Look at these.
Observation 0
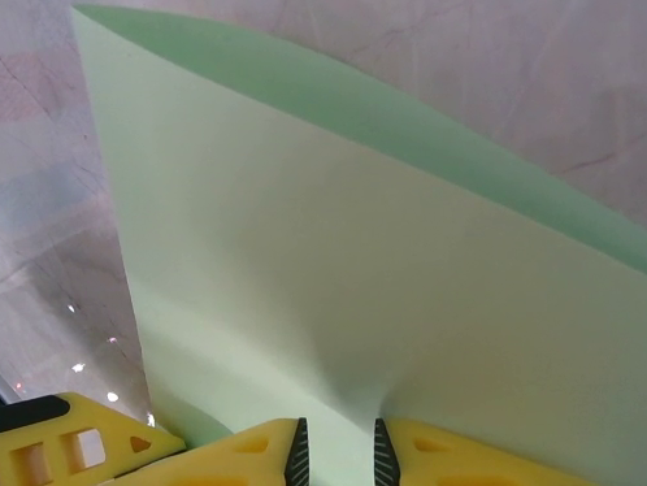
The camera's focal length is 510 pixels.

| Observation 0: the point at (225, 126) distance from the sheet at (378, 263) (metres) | 0.030 |
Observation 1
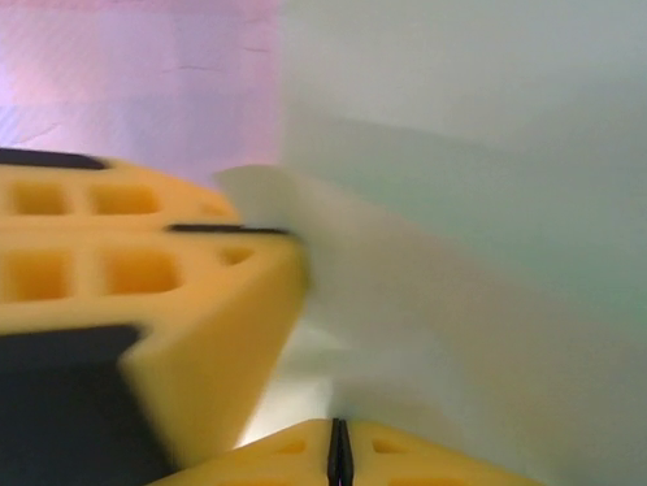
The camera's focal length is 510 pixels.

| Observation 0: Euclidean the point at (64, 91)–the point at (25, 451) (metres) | 0.088 |
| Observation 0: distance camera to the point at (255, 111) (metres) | 0.069 |
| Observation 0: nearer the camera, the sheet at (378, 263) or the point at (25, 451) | sheet at (378, 263) |
